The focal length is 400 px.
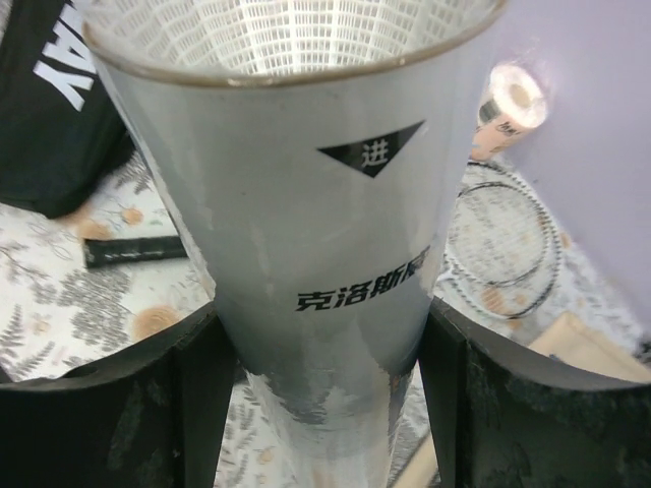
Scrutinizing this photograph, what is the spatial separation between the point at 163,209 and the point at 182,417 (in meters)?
0.367

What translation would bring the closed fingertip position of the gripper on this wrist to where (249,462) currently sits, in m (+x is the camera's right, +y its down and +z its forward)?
(-0.074, 0.182, 0.224)

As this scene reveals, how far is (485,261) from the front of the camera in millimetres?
577

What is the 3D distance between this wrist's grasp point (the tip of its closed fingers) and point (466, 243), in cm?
47.0

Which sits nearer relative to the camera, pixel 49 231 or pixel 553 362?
pixel 553 362

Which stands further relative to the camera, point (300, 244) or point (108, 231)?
point (108, 231)

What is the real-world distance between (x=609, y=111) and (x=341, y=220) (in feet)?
2.121

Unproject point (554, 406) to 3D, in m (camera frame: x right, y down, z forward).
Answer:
(0.031, 0.022, 0.054)

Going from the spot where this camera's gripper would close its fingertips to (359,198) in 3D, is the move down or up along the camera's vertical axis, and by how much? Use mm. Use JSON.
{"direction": "up", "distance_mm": 27}

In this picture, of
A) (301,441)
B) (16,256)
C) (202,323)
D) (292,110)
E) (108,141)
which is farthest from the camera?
(108,141)

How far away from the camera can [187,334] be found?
0.098m

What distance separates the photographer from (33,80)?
395 millimetres

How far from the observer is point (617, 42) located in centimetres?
49.9

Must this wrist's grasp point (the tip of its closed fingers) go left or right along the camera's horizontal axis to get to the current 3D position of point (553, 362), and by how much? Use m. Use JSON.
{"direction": "right", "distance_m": 0.049}

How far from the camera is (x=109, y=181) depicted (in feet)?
1.320

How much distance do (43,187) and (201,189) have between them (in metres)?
0.388

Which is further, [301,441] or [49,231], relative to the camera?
[49,231]

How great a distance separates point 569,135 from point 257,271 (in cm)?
67.4

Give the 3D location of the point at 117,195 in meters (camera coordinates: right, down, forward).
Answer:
(-0.215, -0.054, 0.402)

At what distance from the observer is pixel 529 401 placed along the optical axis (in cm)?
6.1

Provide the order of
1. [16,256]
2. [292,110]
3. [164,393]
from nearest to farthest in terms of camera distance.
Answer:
1. [292,110]
2. [164,393]
3. [16,256]

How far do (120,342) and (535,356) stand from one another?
0.369 meters

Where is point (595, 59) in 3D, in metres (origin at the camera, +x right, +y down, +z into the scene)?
(0.355, -0.252, 0.526)

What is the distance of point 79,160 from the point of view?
38.5 cm

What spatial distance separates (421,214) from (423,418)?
1.464 ft

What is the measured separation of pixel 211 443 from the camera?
0.109 metres

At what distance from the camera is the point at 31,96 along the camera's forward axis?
38.9cm
